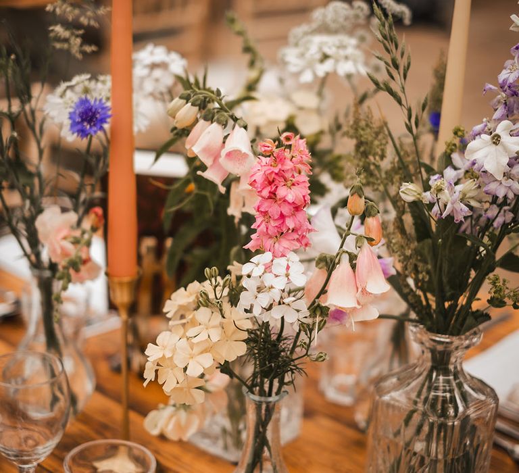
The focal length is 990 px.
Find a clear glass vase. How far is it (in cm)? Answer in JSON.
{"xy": [57, 338], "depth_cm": 91.6}
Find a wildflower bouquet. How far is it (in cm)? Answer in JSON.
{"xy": [266, 290], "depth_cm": 66.0}
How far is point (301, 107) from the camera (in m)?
0.97
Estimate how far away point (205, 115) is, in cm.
72.6
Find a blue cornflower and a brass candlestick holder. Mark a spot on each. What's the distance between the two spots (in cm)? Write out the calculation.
Blue cornflower: at (88, 117), depth ≈ 82.5 cm
Brass candlestick holder: at (124, 305), depth ≈ 85.5 cm
Gap in the image plane ≈ 16.1 cm
Depth gap = 85.5 - 82.5 = 3.0 cm
Distance = √(gap in the image plane² + depth gap²) = √(16.1² + 3.0²) = 16.4 cm
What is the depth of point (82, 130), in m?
0.82
